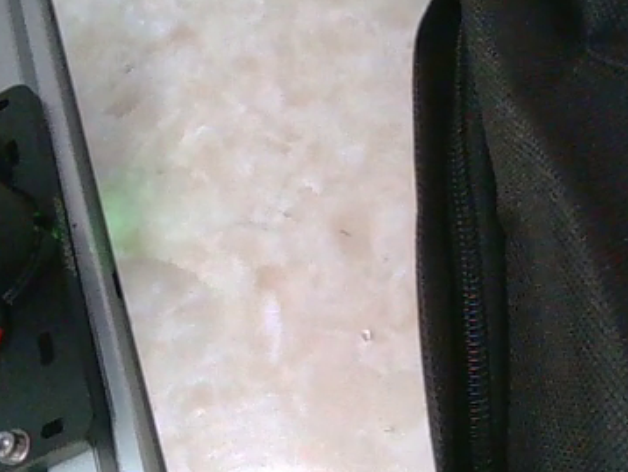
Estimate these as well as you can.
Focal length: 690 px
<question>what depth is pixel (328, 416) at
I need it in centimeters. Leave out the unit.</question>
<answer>24.3</answer>
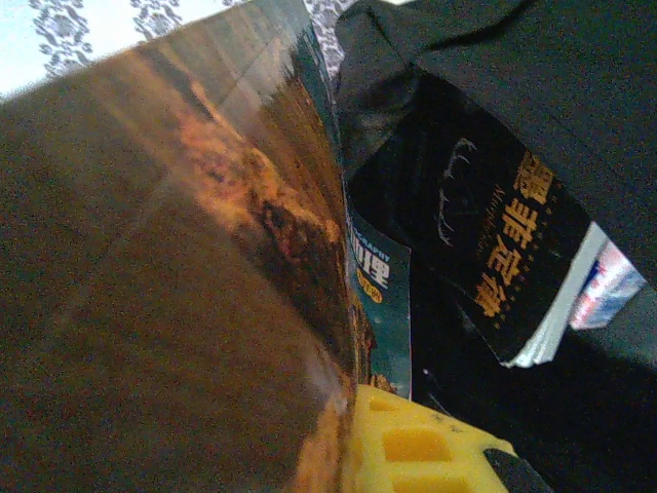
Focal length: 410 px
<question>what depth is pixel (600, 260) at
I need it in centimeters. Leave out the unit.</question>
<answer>23.0</answer>
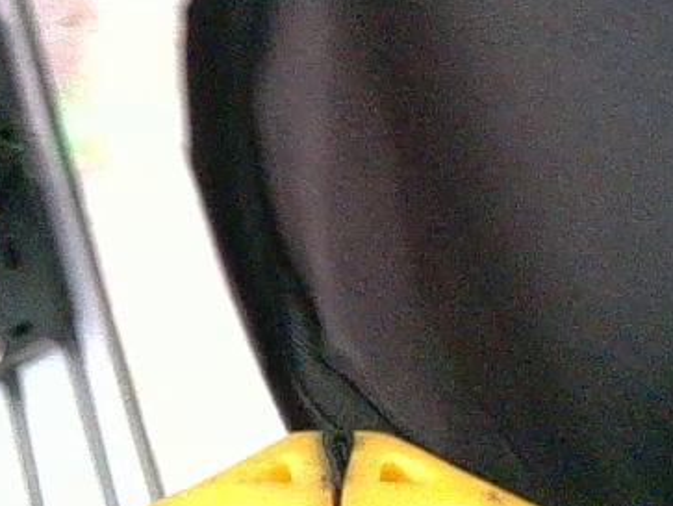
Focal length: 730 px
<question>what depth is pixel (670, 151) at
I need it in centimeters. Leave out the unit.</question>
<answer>20.3</answer>
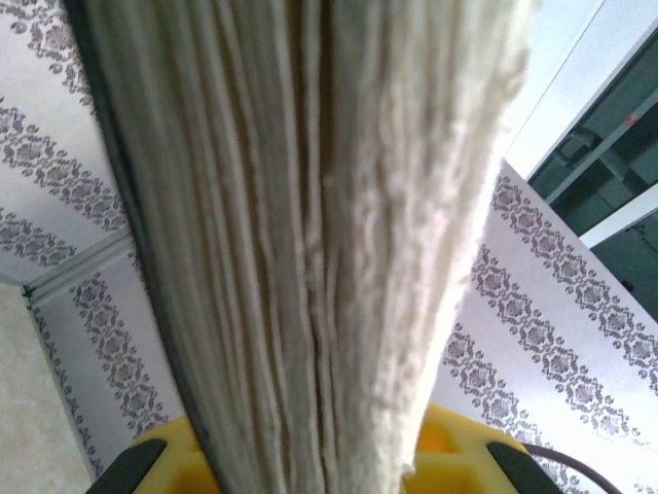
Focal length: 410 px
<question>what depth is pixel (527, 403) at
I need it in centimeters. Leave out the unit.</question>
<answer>68.4</answer>
